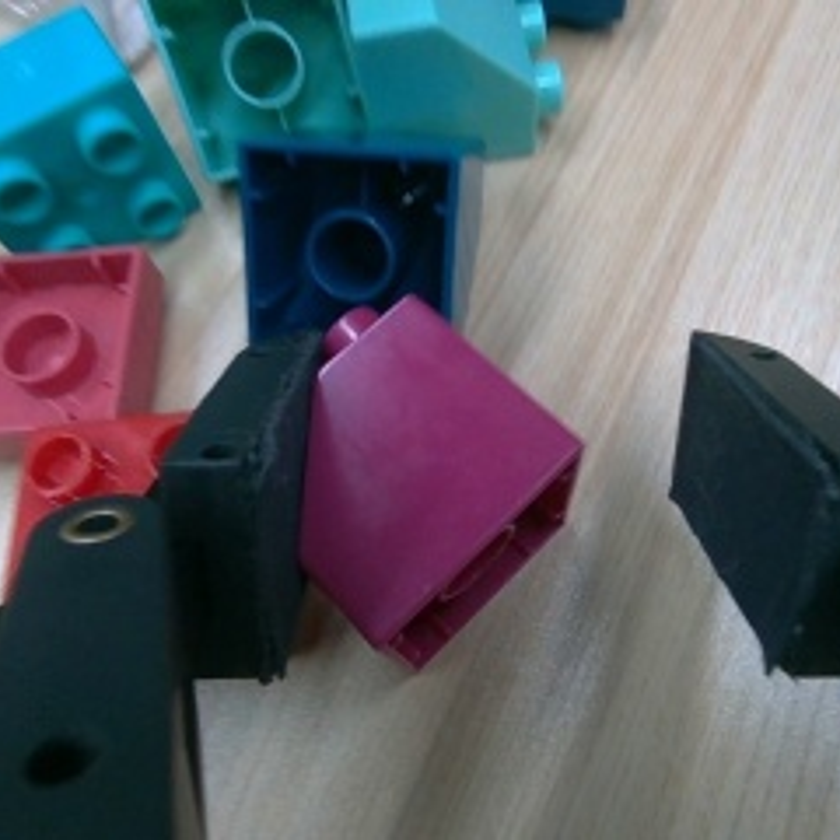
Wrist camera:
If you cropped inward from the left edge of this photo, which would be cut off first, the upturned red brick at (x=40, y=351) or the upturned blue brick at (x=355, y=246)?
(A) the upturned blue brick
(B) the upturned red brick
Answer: (B) the upturned red brick
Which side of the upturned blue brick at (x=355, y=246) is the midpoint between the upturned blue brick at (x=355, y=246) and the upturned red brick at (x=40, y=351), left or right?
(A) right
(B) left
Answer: (B) left
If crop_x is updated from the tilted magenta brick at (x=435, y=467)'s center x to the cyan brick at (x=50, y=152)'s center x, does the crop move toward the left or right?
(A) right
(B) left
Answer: (B) left
